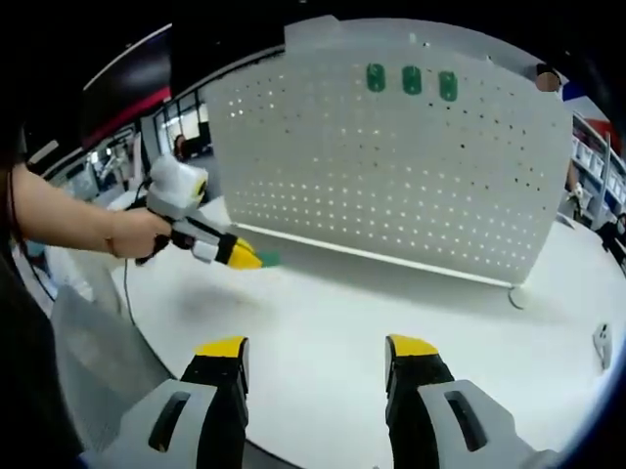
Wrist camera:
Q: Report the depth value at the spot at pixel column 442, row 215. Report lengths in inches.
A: Close to 11.2 in.
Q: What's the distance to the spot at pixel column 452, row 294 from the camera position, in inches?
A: It's 11.5 in away.
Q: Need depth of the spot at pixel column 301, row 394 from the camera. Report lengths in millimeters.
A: The camera is 192 mm from the spot at pixel column 301, row 394.
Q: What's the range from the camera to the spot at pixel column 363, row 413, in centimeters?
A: The spot at pixel column 363, row 413 sits about 16.5 cm away.
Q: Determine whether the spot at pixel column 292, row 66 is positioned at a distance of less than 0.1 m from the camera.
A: No.
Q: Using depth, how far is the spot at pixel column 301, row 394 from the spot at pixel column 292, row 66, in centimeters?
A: Just about 46.4 cm.
